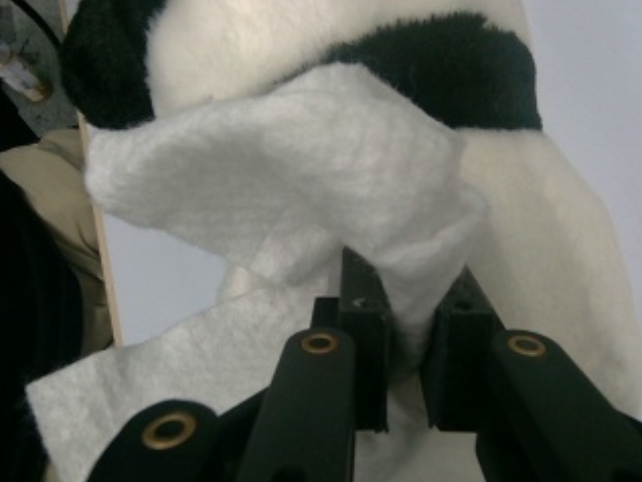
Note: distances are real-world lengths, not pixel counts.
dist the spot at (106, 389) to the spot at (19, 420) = 250mm.
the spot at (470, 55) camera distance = 108mm.
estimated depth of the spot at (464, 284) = 82mm.
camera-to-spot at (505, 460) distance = 63mm.
